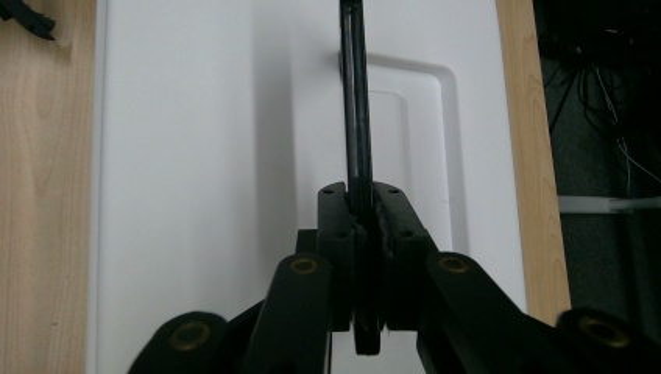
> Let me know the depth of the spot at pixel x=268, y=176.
26.9 centimeters.
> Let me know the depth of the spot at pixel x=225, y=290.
24.9 centimeters.
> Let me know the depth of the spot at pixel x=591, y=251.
140.2 centimeters.
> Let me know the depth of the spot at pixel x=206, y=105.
25.8 centimeters.
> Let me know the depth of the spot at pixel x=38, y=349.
20.6 centimeters.
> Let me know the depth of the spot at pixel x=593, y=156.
147.3 centimeters.
